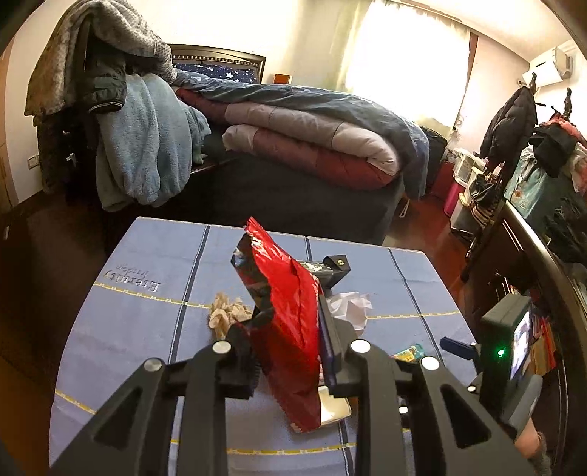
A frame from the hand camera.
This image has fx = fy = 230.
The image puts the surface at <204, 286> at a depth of 0.27 m.
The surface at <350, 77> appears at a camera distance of 2.51 m.
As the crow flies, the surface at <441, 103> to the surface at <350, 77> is 1.24 m.
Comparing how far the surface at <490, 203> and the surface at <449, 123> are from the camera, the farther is the surface at <449, 123>.
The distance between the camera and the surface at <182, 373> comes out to 0.06 m.
